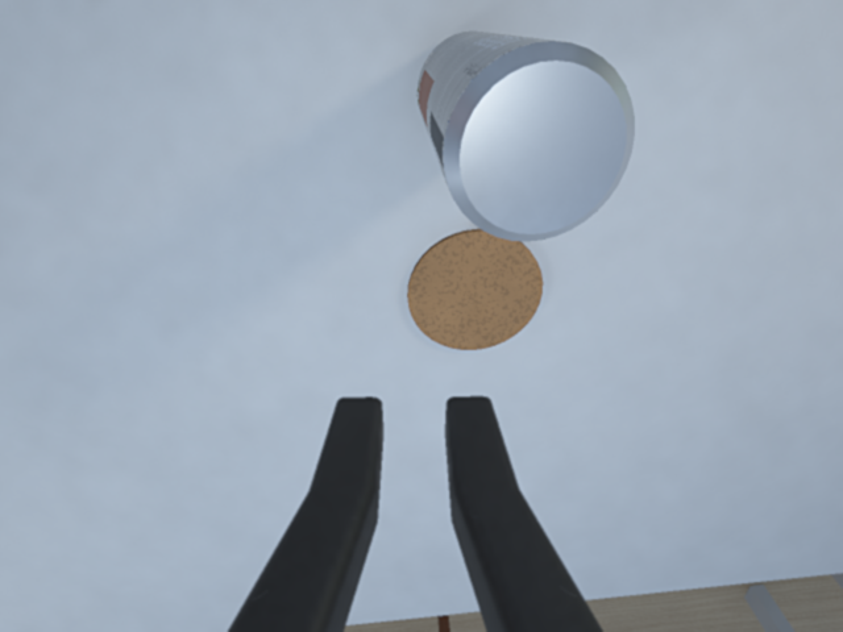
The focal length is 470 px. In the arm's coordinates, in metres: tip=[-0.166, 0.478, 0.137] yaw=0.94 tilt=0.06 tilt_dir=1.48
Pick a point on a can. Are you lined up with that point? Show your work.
Can: pixel (526, 131)
Spot straight below the gripper: (396, 176)
Offset right in the picture: about 0.033 m
Offset up in the picture: about 0.049 m
Picture right, in the arm's axes = (cos(yaw), sin(yaw)) = (cos(0.94), sin(0.94)) = (0.590, 0.808)
Picture up, in the arm's axes = (-sin(yaw), cos(yaw)) = (-0.808, 0.590)
Move = offset right * picture right + offset up * picture up = 0.033 * (0.590, 0.808) + 0.049 * (-0.808, 0.590) = (-0.020, 0.056) m
Goal = tip + move = (-0.166, 0.478) + (-0.020, 0.056) = (-0.186, 0.534) m
Distance to move = sqrt((-0.020)^2 + 0.056^2) = 0.059 m
Lined up (within 0.02 m)? 0.059 >= 0.02, so no
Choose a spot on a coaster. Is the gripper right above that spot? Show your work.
Coaster: pixel (474, 290)
Spot straight below the gripper: (396, 176)
Offset right in the picture: about 0.048 m
Offset up in the picture: about -0.070 m
Picture right, in the arm's axes = (cos(yaw), sin(yaw)) = (cos(0.94), sin(0.94)) = (0.590, 0.808)
Picture up, in the arm's axes = (-sin(yaw), cos(yaw)) = (-0.808, 0.590)
Move = offset right * picture right + offset up * picture up = 0.048 * (0.590, 0.808) + (-0.070) * (-0.808, 0.590) = (0.085, -0.003) m
Goal = tip + move = (-0.166, 0.478) + (0.085, -0.003) = (-0.081, 0.475) m
Distance to move = sqrt(0.085^2 + (-0.003)^2) = 0.085 m
Lined up (within 0.02 m)? 0.085 >= 0.02, so no
